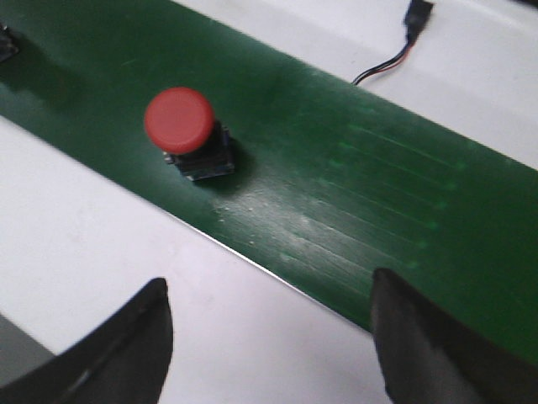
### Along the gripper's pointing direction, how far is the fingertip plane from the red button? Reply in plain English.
That'd be 12.4 centimeters.

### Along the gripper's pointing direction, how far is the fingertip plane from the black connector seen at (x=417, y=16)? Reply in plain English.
That'd be 29.6 centimeters.

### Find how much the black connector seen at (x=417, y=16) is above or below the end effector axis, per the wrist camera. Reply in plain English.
Moving 8.6 centimeters up aligns it.

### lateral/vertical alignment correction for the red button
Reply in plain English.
5.0 centimeters to the left and 3.0 centimeters up in the gripper's frame.

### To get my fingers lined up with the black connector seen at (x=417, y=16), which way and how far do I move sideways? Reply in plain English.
Best guess: 12.6 centimeters to the right.

